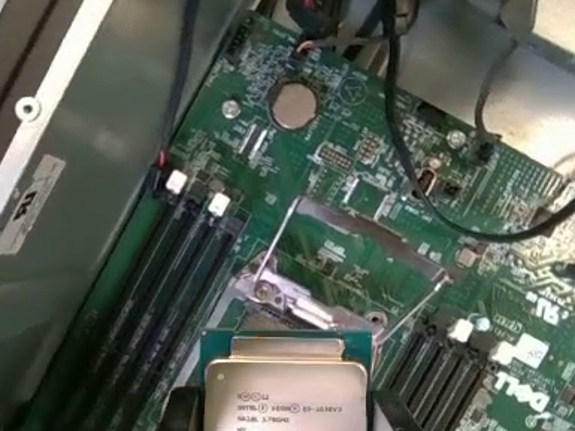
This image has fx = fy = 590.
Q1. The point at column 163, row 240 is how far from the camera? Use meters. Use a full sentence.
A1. Measured from the camera, the point at column 163, row 240 is 0.263 m away.

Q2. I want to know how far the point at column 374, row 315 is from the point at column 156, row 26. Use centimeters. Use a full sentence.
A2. The vector from the point at column 374, row 315 to the point at column 156, row 26 has a length of 15.6 cm.

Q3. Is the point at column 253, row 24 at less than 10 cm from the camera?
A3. No.

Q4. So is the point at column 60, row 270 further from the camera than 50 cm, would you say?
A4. No.

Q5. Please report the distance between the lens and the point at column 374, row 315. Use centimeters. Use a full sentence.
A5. The range from the camera to the point at column 374, row 315 is 26.6 cm.

